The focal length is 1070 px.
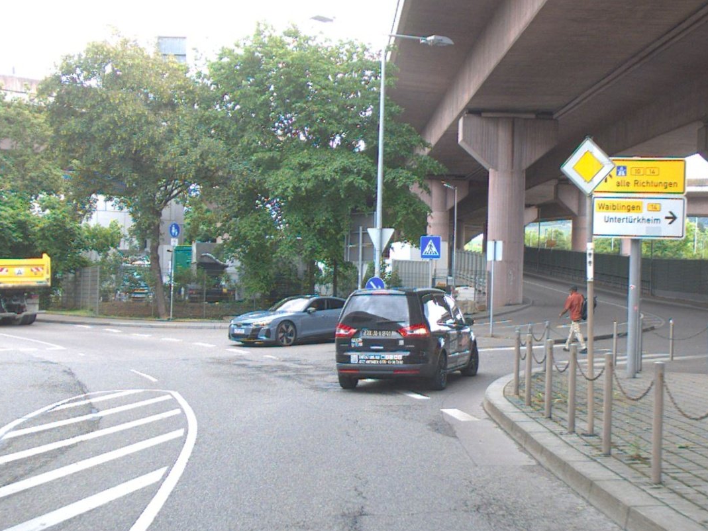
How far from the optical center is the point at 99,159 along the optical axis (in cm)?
4509

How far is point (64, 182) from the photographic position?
57410 millimetres

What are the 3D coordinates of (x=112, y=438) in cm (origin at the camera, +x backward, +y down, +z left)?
(-1257, 193, 280)

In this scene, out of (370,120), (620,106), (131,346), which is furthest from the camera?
(620,106)

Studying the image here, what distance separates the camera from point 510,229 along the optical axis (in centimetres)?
5810

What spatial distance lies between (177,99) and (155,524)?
40.4 meters

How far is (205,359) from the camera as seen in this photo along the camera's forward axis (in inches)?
1045

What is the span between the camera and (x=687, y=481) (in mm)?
8148

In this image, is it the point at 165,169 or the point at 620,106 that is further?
the point at 620,106

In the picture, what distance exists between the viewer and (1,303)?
1649 inches

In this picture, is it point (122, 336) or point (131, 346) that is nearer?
point (131, 346)

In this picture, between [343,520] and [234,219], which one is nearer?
[343,520]

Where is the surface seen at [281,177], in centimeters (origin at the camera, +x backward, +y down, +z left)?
(-4441, -343, 297)

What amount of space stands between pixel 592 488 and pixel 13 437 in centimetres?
725

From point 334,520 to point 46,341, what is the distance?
95.3 feet

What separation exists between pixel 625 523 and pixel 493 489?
5.83ft

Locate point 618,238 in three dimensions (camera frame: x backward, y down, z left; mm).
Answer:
(-18274, -459, -4563)

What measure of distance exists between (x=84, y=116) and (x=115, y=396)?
3377 cm

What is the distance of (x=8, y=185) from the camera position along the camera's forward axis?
57000 mm

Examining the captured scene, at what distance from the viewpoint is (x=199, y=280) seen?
5394cm

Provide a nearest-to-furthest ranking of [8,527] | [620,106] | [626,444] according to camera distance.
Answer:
[8,527], [626,444], [620,106]

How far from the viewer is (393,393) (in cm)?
1802

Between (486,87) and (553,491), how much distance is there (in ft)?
143
